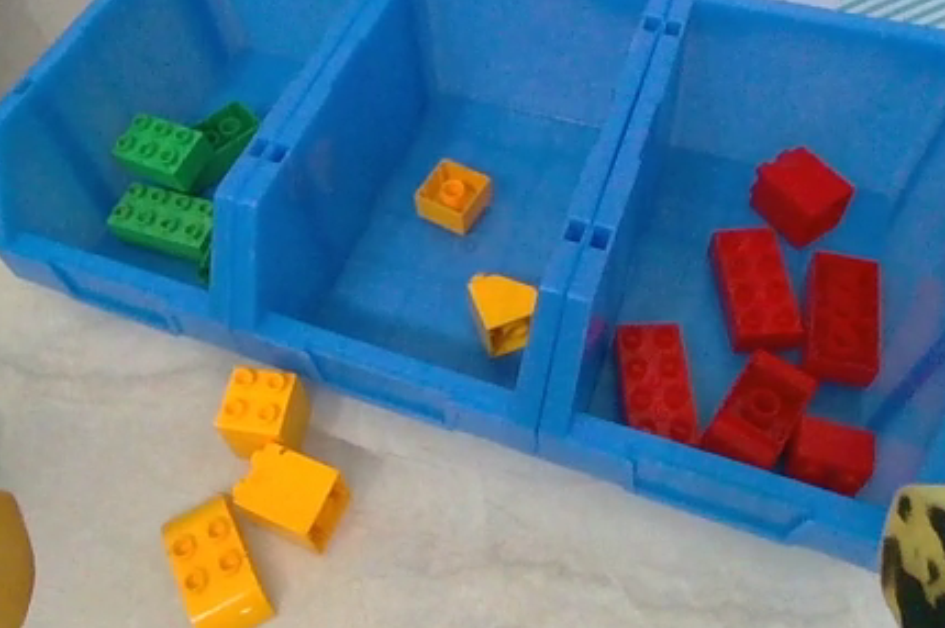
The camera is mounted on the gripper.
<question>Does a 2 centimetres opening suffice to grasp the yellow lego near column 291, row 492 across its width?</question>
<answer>nope</answer>
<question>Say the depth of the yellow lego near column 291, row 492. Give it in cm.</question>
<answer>38.5 centimetres.</answer>
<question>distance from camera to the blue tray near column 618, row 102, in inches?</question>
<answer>Roughly 15.9 inches from the viewpoint.</answer>
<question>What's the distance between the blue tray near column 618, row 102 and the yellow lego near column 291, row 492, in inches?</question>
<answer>About 9.2 inches apart.</answer>
